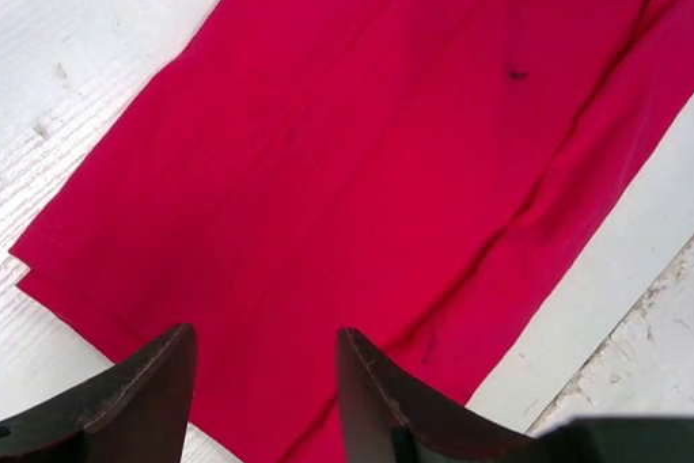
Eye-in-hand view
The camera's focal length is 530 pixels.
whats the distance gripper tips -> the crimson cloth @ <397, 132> 19.1 cm.
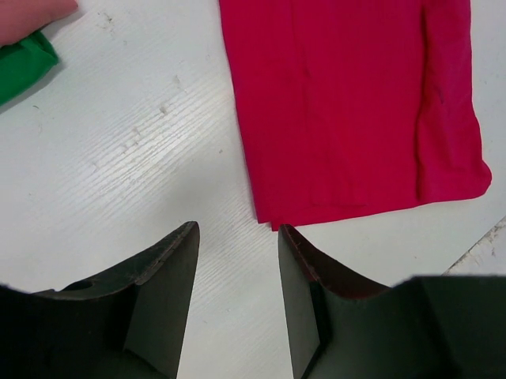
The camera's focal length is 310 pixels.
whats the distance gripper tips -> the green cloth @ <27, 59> 21.7 cm.
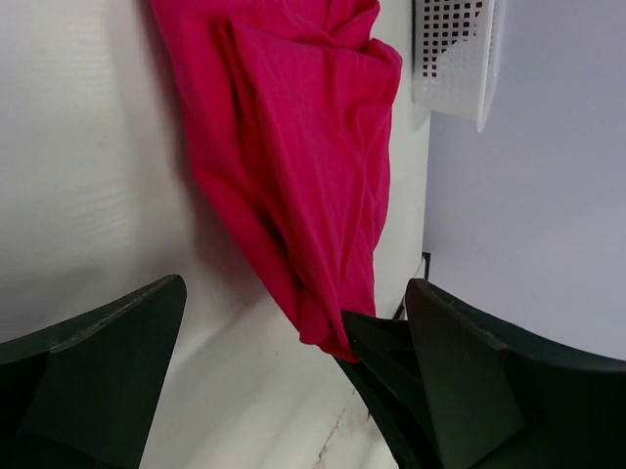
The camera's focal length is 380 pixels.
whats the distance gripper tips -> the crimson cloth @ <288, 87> 11.2 cm.
